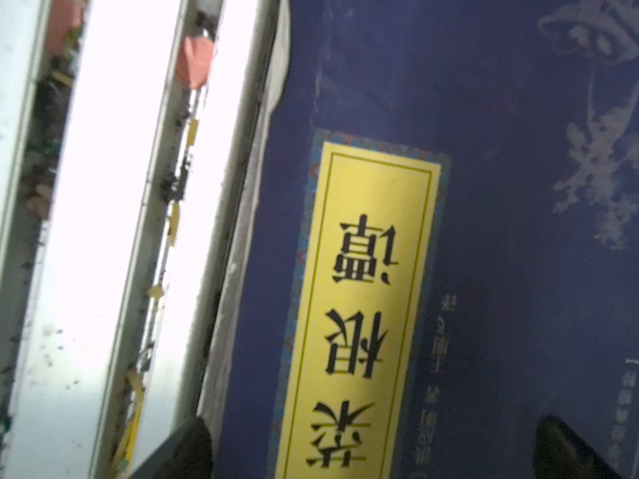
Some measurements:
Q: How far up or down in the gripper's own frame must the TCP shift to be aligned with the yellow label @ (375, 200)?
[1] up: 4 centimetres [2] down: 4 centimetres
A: [1]
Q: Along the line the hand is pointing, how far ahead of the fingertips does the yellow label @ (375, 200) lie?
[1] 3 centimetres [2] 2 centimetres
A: [1]
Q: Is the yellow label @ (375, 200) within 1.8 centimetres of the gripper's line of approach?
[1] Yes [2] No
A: [2]
